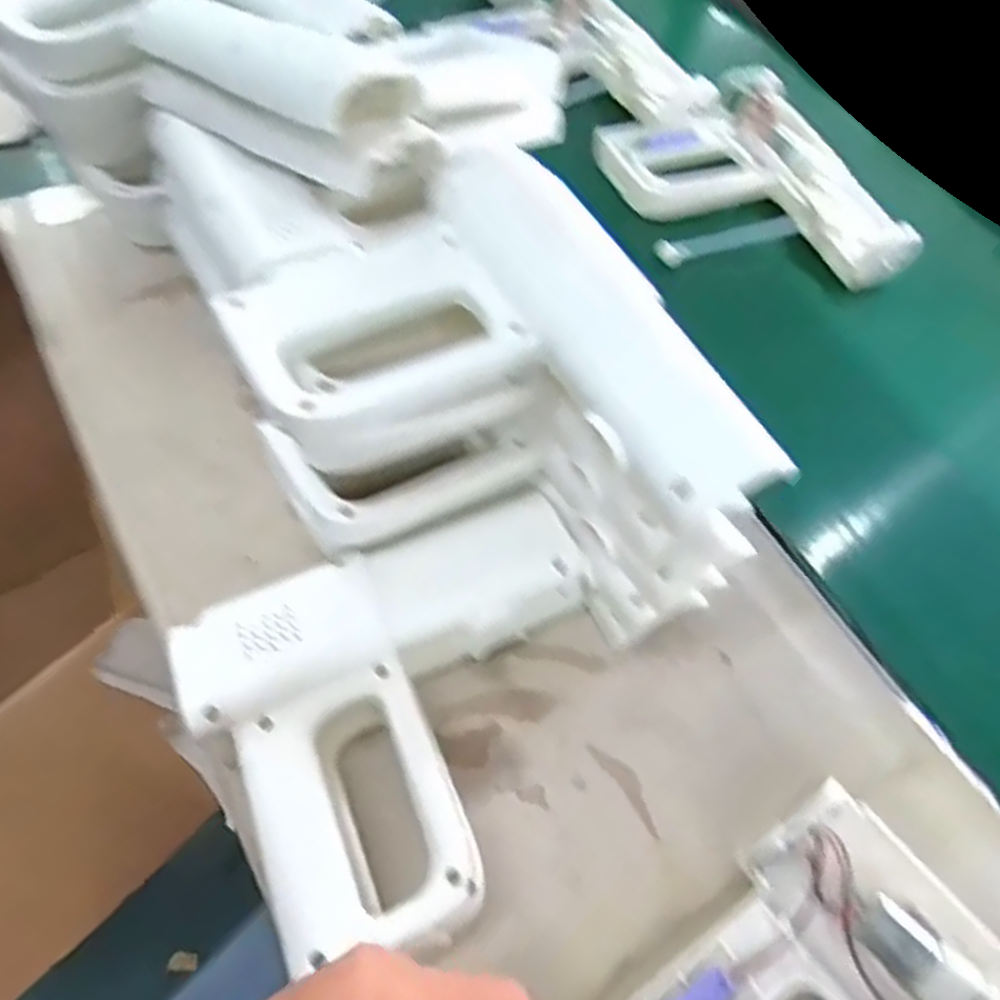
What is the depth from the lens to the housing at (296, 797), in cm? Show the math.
Edges: (178, 708), (585, 565)
True size across the line of sight ≈ 21.6 cm
Size in the image = √((585 − 178)² + (708 − 565)²) = 431 px
Focal length ≈ 820 px
Depth = focal length × true size ÷ size in the image = 820 × 21.6 ÷ 431 = 41.1 cm
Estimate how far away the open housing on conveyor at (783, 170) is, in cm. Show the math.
Edges: (595, 129), (921, 249)
True size across the line of sight ≈ 28.1 cm
Size in the image = √((921 − 595)² + (249 − 129)²) = 347 px
Depth = focal length × true size ÷ size in the image = 820 × 28.1 ÷ 347 = 66.4 cm
